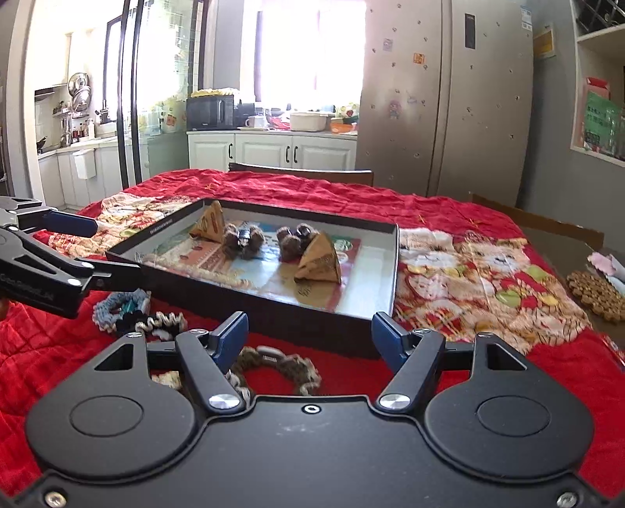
Tell me the distance from the viewpoint to the spot at (286, 282). Measure in cm. -> 31.6 cm
Tell me the distance from the viewpoint to the blue-grey knitted scrunchie at (116, 303). Measure in cm. -> 25.3 cm
Tell me the distance from the viewpoint to the spot at (275, 438). Measure in cm. -> 4.6 cm
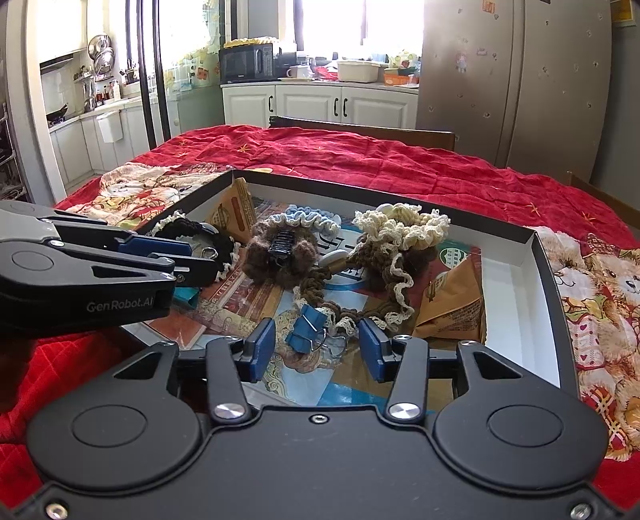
Tell me the distance from the viewpoint to the spot at (508, 284). Measure in cm. -> 21.4 cm
Tell me the distance from the viewpoint to the black-rimmed shallow box at (513, 287). Measure in cm. -> 21.1 cm
Tell me the distance from the viewpoint to the blue binder clip at (306, 328). Measure in cm. -> 16.6 cm
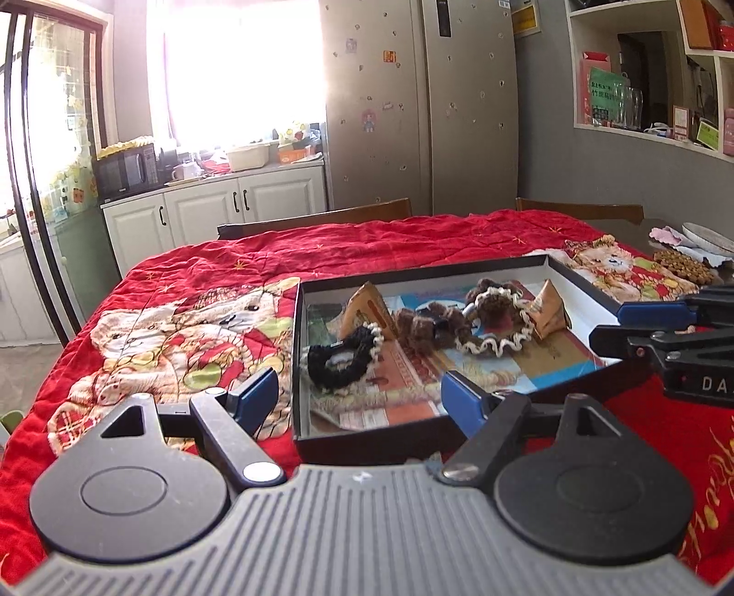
Tell me the distance from the viewpoint to the red quilt at (192, 294). Measure in cm. -> 43.9 cm
Tell me the distance from the viewpoint to the tray at (582, 286). Measure in cm. -> 33.7 cm
Tell me the distance from the viewpoint to the black scrunchie at (340, 355). Measure in cm. -> 28.1 cm
